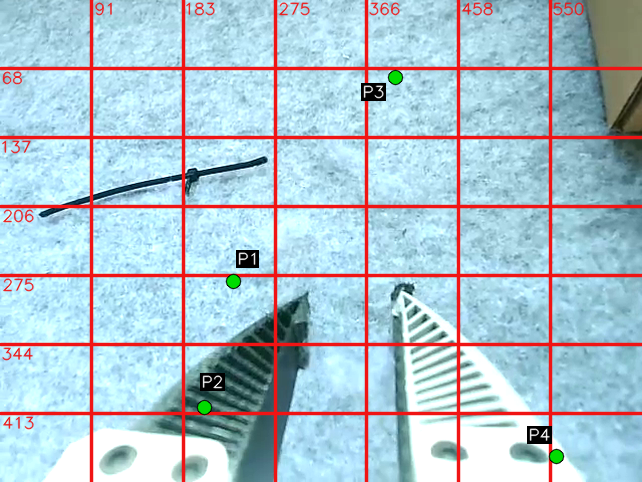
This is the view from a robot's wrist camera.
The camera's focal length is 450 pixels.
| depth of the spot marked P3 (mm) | 197 |
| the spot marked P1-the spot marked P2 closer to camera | spot marked P2 |
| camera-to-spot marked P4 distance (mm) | 74 |
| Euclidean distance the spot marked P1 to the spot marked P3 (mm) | 111 |
